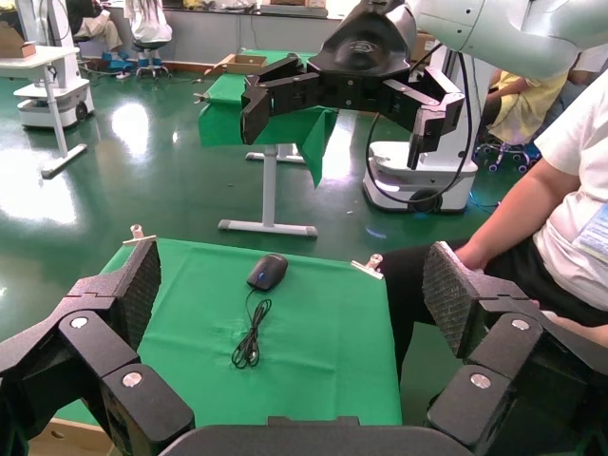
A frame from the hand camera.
Input: Depth estimate for the spot at (379, 230), please. Use m.
Output: The camera is 2.43m from the spot at (379, 230).
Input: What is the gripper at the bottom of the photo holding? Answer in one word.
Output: Nothing
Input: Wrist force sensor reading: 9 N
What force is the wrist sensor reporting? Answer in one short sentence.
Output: The wrist sensor is reporting a force of 9 N.
Input: depth from camera for the mouse near (268, 272)
Use m.
Output: It's about 0.82m away.
Input: Which is the closer of the two, the spot at (353, 335) or the spot at (236, 29)?
Output: The spot at (353, 335) is closer to the camera.
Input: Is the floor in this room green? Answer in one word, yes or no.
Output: Yes
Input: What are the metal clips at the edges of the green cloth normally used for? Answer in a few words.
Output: Holding things in place
Input: Which is closer to the camera if you compare the spot at (373, 408) and the spot at (276, 220)?
Output: The spot at (373, 408), by the look of it.
